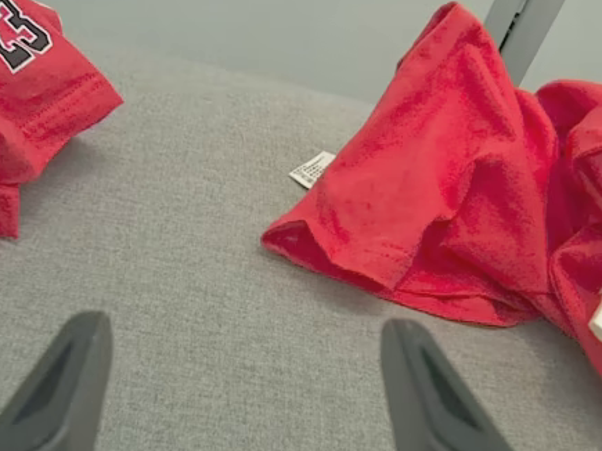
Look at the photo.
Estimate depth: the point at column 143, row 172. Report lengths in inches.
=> 13.2
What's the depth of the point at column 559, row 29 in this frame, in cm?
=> 83.9
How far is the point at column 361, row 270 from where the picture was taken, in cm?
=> 28.8
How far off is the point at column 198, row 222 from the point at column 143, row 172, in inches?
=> 1.8
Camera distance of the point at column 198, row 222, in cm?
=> 31.6
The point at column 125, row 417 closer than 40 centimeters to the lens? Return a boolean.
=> True
